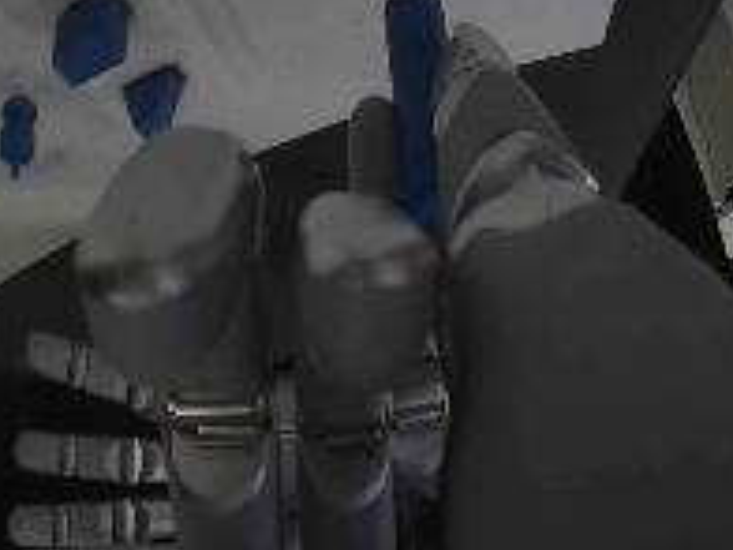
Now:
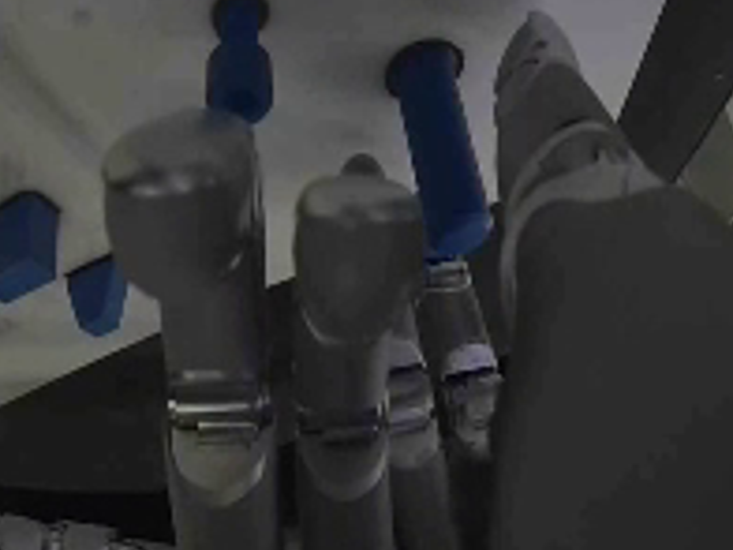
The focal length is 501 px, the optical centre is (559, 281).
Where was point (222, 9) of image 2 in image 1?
out of view
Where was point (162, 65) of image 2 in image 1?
out of view
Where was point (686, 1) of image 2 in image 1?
out of view
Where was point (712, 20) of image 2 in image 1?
out of view
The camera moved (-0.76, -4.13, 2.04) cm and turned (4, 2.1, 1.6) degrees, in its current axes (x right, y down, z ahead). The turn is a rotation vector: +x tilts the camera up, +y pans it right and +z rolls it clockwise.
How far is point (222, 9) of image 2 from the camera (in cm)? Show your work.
Match in image 1: out of view, so can't triangulate
Depth ≈ 8.1 cm
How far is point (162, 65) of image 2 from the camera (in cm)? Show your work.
Match in image 1: out of view, so can't triangulate
Depth ≈ 8.5 cm
